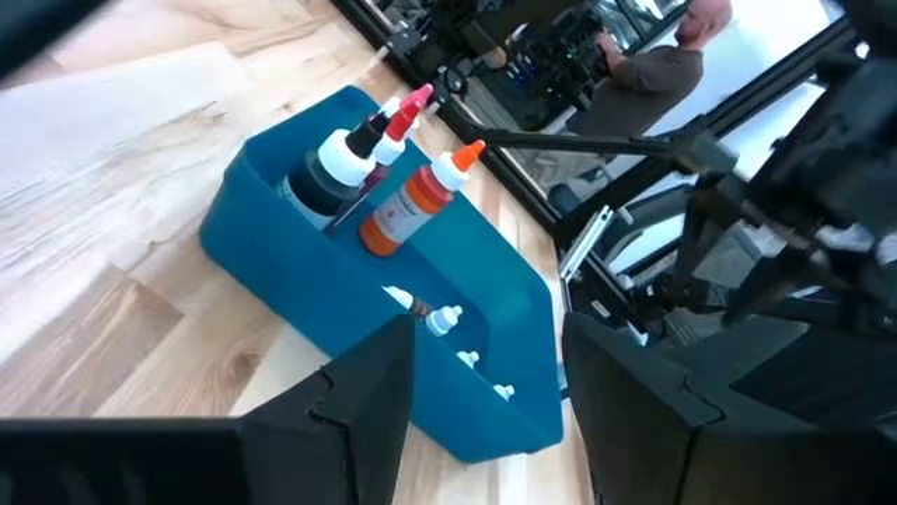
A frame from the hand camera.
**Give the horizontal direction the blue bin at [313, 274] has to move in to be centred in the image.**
Right

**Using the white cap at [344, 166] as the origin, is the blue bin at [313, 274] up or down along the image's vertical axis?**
Down

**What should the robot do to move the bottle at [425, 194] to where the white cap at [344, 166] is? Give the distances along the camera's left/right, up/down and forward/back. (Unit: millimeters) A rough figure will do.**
Left by 35 mm, up by 0 mm, back by 103 mm

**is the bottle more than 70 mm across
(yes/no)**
No

